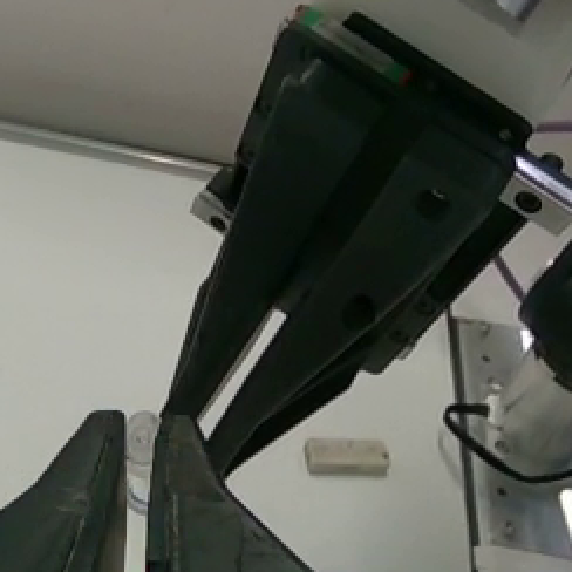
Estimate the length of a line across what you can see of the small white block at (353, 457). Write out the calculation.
Physical size ~ 5.9 cm
Opposite edges: (305, 457), (390, 457)
Size in pixels = 390 - 305 = 85 px
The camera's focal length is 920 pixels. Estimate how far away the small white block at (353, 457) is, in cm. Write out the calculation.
Distance = focal length * physical size / size in pixels = 920 * 5.9 / 85 = 63.9 cm
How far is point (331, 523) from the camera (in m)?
0.57
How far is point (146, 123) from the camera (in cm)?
88.2
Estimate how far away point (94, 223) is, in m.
0.73
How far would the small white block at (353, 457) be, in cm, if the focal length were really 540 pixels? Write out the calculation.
Distance = focal length * physical size / size in pixels = 540 * 5.9 / 85 = 37.5 cm
